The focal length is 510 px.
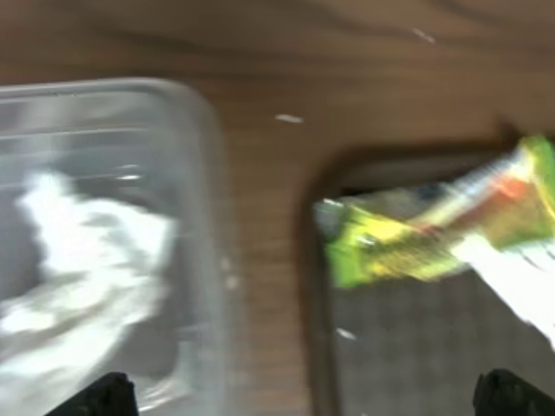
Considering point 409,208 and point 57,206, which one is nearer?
point 57,206

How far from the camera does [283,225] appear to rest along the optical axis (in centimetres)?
26.7

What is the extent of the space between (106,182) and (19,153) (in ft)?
0.140

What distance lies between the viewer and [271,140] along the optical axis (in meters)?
0.273

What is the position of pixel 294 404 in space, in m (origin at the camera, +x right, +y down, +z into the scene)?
(0.009, 0.099, 0.255)

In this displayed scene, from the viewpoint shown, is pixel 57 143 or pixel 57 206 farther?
pixel 57 143

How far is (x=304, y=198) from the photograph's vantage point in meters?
0.270

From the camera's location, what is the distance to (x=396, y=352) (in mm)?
264

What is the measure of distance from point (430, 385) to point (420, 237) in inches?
3.18

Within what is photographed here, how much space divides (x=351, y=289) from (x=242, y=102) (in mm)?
114

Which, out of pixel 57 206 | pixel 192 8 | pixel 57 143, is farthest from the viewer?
pixel 192 8

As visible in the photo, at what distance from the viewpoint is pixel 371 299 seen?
26.6 centimetres

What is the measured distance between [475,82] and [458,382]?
0.560ft

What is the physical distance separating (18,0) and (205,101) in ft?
0.345

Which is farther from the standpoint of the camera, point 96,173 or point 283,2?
point 283,2

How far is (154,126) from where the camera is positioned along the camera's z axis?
26.4 centimetres

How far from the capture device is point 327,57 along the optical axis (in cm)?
28.4

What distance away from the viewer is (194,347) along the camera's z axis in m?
0.250

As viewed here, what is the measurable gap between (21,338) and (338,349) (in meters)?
0.151

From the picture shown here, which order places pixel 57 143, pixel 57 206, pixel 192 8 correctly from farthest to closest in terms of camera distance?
pixel 192 8 → pixel 57 143 → pixel 57 206

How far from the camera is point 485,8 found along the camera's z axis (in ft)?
0.993

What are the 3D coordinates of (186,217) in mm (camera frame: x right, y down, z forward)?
(-45, 5, 258)

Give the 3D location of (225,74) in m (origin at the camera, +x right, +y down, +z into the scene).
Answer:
(-0.027, -0.071, 0.274)
